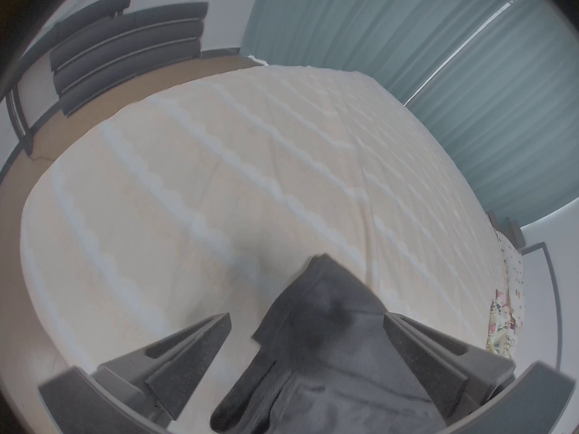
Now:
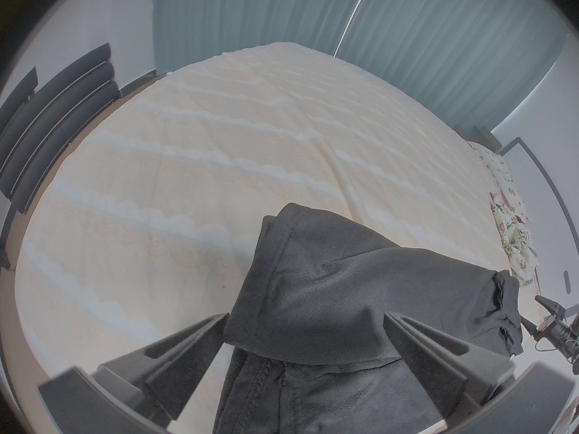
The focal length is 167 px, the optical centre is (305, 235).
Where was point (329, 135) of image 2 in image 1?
[374, 198]
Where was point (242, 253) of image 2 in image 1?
[264, 290]
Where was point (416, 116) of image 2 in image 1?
[457, 194]
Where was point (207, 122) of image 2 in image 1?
[273, 141]
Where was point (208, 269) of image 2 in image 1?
[230, 293]
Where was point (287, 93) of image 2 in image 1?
[353, 137]
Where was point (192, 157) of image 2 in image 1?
[249, 175]
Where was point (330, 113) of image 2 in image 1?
[383, 173]
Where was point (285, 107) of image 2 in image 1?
[346, 155]
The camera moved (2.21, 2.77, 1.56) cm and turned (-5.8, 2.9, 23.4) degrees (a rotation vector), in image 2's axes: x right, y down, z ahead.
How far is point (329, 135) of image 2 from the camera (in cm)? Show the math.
In image 1: (374, 198)
Lens distortion: too large to triangulate
Estimated depth ~ 20.4 cm
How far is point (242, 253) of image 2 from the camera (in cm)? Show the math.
In image 1: (264, 290)
Lens distortion: small
Corrected for the turn = (264, 290) rotated by (5.8, -2.9, -23.4) degrees = (278, 286)
Shift in x = 278 - 242 = 36 px
Pixels from centre = 278 - 305 = -27 px
Depth = (focal length * move right - pixels from centre * move ahead) / shift = (167 * 2.21 - (-27) * 1.56) / 36 = (369.07 - (-42.12)) / 36 = 411.19 / 36 = 11.4 cm
